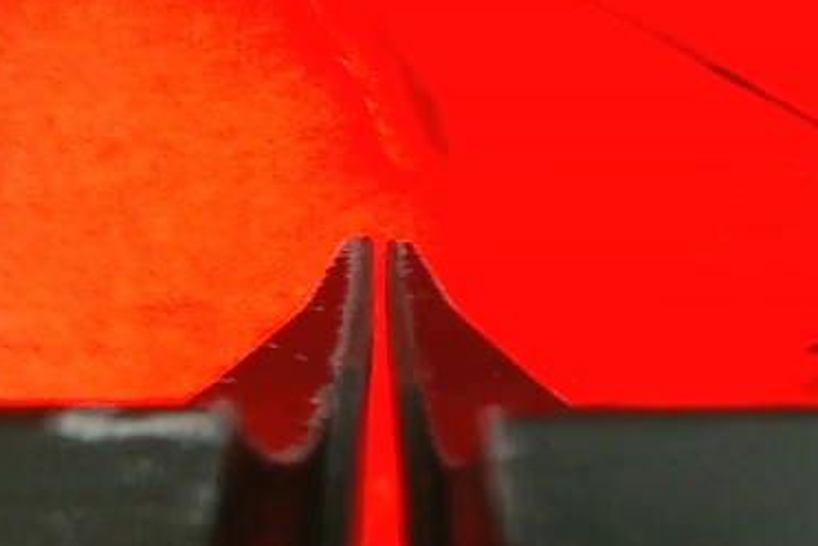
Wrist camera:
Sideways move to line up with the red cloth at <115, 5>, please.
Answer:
Left: 2.0 in.
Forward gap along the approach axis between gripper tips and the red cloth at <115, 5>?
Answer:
About 2.0 in.
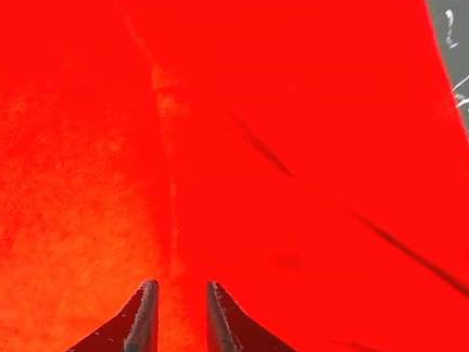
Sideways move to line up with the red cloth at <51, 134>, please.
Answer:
Left: 2.1 in.
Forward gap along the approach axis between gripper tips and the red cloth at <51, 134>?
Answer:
About 2.4 in.
